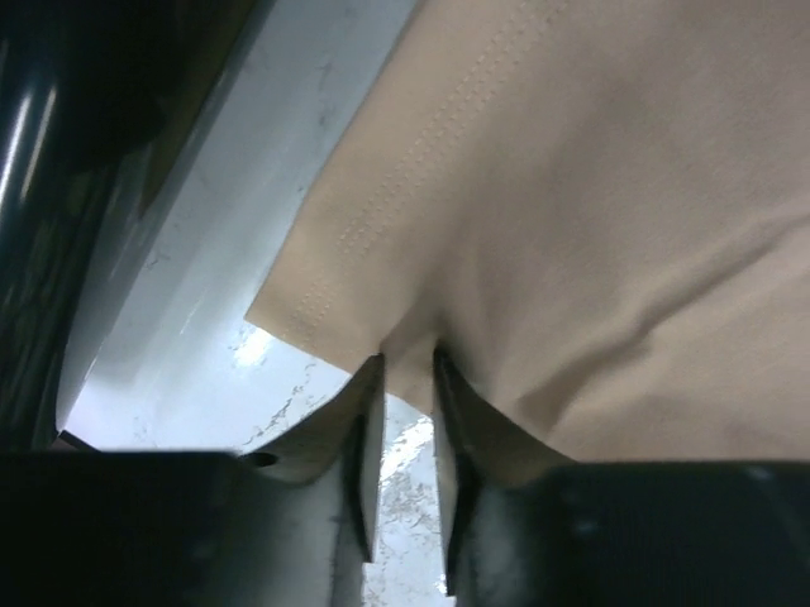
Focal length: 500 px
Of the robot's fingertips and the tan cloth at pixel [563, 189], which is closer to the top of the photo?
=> the tan cloth at pixel [563, 189]
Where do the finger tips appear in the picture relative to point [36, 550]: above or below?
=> above
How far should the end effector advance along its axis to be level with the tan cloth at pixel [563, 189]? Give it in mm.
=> 17 mm
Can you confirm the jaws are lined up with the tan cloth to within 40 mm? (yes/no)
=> no
